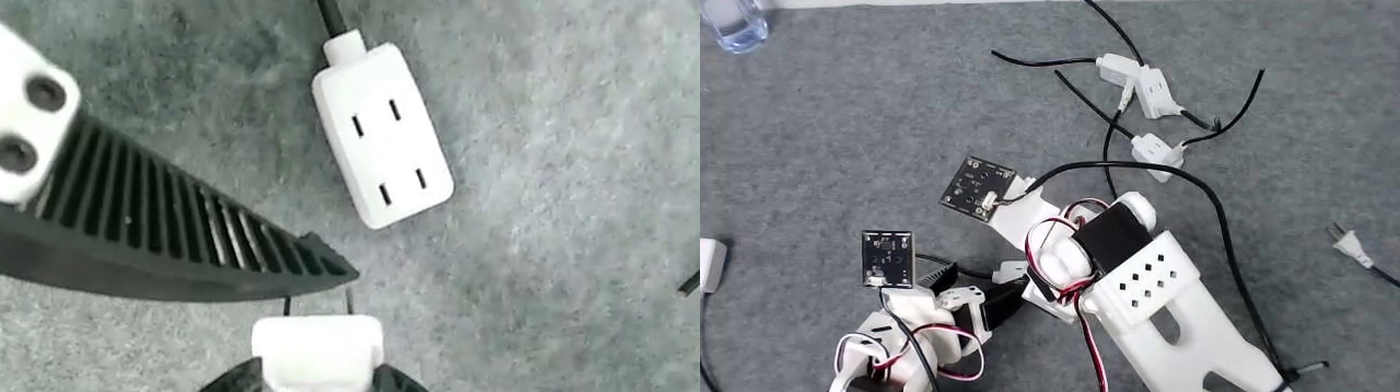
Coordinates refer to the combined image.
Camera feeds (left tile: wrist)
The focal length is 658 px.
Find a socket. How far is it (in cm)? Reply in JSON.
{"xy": [381, 132], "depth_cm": 19.6}
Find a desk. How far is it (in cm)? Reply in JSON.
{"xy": [578, 220], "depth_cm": 22.7}
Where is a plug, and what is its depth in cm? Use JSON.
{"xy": [318, 351], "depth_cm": 12.4}
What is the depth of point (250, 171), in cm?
21.5
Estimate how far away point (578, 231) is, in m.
0.23
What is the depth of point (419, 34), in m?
0.21
